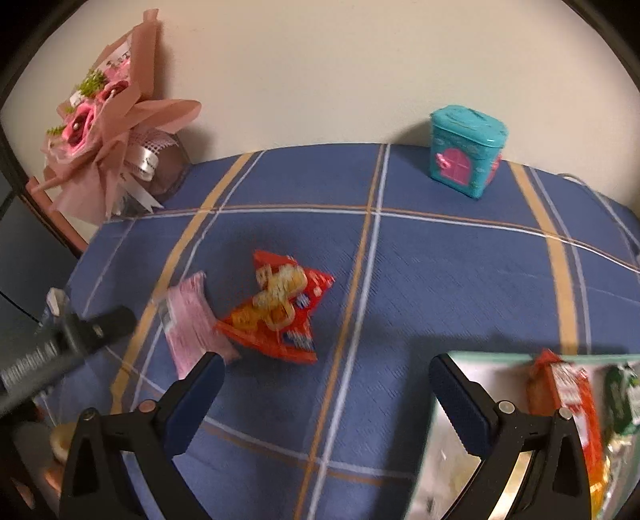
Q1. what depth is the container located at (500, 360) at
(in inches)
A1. Its depth is about 5.0 in.

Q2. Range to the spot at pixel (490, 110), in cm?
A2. The camera is 21.6 cm from the spot at pixel (490, 110).

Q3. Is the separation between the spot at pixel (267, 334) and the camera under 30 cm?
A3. Yes.

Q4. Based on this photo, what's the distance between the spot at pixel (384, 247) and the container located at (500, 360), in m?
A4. ~0.137 m

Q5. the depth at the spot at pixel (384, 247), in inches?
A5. That's 8.5 in.

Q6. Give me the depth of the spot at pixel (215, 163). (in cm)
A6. 38.7 cm.

